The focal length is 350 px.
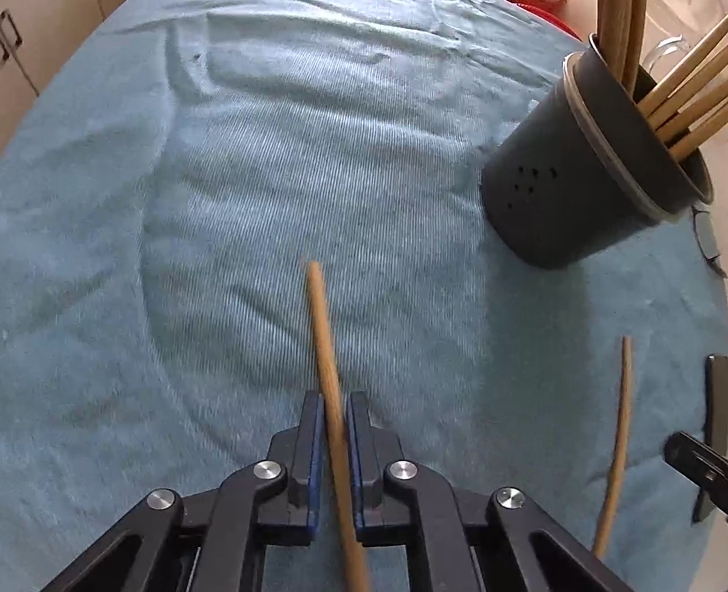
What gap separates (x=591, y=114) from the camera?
0.09 meters

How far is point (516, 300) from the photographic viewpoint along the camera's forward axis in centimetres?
15.6

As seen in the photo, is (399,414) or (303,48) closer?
(399,414)

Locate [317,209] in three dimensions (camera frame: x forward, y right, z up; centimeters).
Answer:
(14.5, -2.0, 3.8)

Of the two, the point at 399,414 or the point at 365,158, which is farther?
the point at 365,158

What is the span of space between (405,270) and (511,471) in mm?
104

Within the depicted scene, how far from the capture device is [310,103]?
0.533 feet

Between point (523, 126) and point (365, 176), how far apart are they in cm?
8.0

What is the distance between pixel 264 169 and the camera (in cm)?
14.6

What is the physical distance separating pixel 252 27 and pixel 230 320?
0.668ft

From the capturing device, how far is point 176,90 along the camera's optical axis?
0.489 feet

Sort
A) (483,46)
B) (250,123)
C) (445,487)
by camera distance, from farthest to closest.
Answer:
(483,46)
(250,123)
(445,487)

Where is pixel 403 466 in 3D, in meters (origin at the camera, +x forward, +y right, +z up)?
(0.079, 0.011, -0.043)

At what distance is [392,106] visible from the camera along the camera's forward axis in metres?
0.17

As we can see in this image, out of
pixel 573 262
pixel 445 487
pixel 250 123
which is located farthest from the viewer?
pixel 573 262

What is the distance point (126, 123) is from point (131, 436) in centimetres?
15.8

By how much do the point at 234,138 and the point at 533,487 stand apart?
222 mm

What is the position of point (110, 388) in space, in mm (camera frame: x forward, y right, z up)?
(106, -99, -36)

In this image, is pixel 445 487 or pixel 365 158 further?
pixel 365 158

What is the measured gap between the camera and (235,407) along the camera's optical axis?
0.12 metres

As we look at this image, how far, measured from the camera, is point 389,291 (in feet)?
0.47

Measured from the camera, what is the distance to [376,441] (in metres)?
0.09

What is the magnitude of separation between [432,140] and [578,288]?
115 mm
